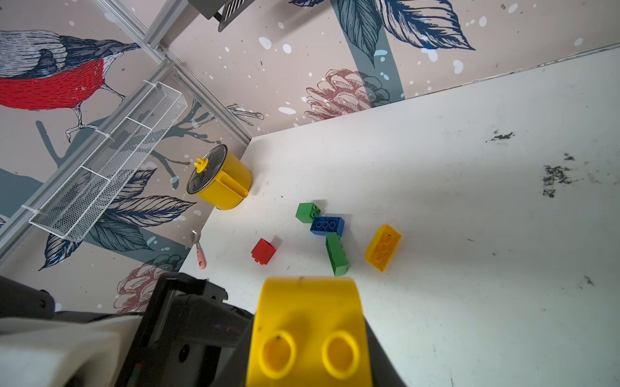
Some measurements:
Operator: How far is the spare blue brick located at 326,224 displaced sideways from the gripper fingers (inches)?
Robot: My estimate is 1.3 in to the right.
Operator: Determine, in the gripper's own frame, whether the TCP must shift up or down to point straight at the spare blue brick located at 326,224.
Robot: Shift down.
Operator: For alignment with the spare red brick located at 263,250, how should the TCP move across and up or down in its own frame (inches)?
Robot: The gripper should go 4.0 in to the left and 9.3 in down.
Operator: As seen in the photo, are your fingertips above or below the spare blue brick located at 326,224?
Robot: The fingertips appear below the spare blue brick located at 326,224 in the photo.
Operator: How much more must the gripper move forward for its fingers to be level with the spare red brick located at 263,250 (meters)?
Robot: About 0.312 m along the axis.
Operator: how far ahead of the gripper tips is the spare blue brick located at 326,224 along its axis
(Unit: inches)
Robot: I'd say 11.6 in.
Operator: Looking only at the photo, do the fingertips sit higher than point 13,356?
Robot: Yes.
